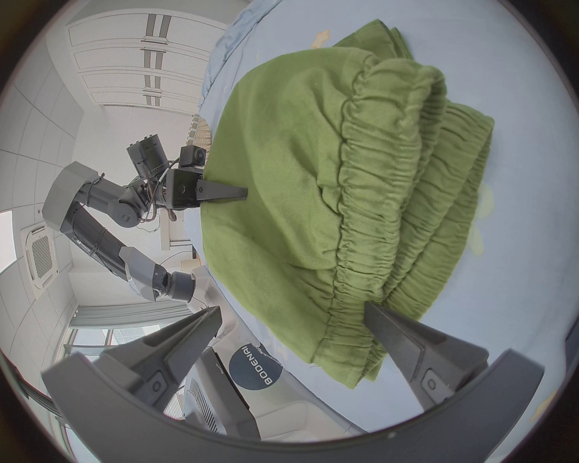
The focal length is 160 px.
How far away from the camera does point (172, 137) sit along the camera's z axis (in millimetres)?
1949

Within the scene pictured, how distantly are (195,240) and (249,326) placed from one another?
483 millimetres

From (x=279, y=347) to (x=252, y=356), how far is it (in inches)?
2.47

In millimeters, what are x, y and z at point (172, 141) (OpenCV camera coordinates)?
(-1949, -1517, 2012)

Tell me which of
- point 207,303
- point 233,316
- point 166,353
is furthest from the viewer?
point 207,303

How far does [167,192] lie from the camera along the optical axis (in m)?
0.164

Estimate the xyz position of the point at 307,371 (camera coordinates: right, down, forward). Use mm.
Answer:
(21, 163, 144)

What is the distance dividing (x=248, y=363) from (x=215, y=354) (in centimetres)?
5.8

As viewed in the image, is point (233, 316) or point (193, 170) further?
point (233, 316)

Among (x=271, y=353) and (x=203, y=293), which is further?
(x=203, y=293)

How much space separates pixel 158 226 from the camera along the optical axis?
253.1 cm

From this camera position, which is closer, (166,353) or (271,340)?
(166,353)

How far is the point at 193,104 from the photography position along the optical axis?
1.477 meters

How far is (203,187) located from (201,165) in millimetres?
57

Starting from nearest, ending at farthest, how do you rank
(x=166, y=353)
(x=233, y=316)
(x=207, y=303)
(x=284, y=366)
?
(x=166, y=353), (x=284, y=366), (x=233, y=316), (x=207, y=303)

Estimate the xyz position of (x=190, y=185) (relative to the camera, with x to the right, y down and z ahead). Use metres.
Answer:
(-0.131, -0.062, 0.182)

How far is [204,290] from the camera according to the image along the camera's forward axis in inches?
14.96

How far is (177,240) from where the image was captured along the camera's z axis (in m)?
2.931

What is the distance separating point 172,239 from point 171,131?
6.901 ft

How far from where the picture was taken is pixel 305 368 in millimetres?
145

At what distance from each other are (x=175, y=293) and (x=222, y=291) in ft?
0.495

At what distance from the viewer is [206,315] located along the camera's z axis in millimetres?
73

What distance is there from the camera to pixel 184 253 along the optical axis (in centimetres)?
301.2
